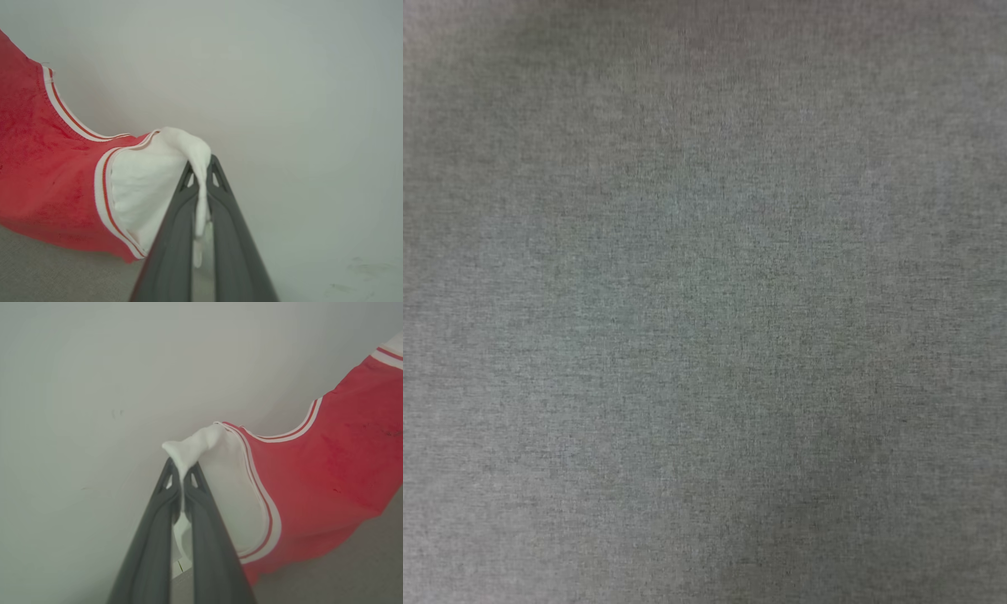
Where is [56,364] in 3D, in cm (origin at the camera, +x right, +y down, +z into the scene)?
(-17.6, -10.8, 23.2)

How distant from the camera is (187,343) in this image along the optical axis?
0.274 m

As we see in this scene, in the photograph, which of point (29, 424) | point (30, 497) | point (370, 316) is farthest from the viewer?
point (370, 316)

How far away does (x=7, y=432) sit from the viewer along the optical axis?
24.9 centimetres

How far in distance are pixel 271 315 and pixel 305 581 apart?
0.381m

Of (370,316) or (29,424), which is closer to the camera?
(29,424)

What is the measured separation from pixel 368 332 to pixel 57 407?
0.538 meters

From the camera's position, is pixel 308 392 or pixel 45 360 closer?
pixel 45 360

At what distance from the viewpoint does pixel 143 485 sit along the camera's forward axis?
14.59 inches

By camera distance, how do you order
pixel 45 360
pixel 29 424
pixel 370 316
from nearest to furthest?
pixel 45 360
pixel 29 424
pixel 370 316

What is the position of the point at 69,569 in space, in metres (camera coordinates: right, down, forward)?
(-0.279, 0.247, 0.417)

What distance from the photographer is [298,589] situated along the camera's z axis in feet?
0.920

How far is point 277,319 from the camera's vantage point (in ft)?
0.986

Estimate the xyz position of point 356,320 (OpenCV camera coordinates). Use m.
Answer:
(0.272, -0.233, 0.349)

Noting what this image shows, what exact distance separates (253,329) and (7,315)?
304mm

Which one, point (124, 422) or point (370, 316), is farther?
point (370, 316)

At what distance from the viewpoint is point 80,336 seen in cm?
22.7

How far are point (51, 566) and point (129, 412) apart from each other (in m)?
0.368

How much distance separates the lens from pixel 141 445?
12.92 inches

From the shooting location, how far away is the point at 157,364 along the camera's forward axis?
274 mm

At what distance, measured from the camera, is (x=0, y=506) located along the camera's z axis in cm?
29.5

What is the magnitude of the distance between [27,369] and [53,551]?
34.0cm

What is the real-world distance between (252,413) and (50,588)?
1.850ft
